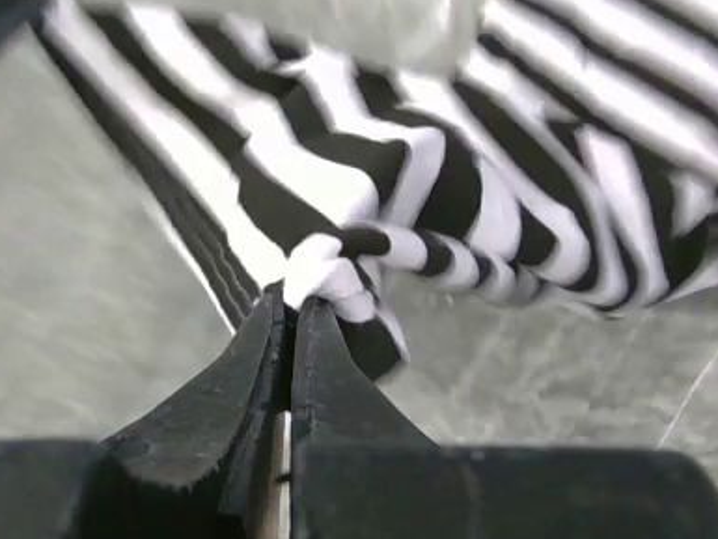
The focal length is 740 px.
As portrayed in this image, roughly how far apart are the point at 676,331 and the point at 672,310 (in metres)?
0.011

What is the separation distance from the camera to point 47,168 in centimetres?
60.0

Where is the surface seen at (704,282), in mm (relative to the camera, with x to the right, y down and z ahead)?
(182, 6, 396)

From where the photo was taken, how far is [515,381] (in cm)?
43.3

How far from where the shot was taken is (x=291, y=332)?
125 mm

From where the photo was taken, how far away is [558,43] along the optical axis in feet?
1.500

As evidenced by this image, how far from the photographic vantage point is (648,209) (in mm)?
376

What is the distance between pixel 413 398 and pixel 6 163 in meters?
0.416

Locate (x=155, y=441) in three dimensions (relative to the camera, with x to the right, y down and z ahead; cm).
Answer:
(-2.2, 1.8, 7.7)

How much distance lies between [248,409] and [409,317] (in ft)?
1.236

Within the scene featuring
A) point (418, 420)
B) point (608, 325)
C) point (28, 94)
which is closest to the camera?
point (608, 325)

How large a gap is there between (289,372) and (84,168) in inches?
20.84

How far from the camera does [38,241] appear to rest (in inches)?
23.17

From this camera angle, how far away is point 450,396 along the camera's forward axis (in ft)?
1.462

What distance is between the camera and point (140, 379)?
52.7cm

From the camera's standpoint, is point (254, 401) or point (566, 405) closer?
point (254, 401)

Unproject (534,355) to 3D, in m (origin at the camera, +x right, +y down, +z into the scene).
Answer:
(0.101, 0.049, 0.432)

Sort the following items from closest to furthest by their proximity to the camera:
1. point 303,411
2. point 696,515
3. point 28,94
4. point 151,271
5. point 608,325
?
1. point 696,515
2. point 303,411
3. point 608,325
4. point 151,271
5. point 28,94

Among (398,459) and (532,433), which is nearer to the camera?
(398,459)

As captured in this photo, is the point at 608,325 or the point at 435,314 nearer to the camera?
the point at 608,325

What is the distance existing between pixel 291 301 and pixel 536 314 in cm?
31.7

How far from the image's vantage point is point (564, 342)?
427 mm
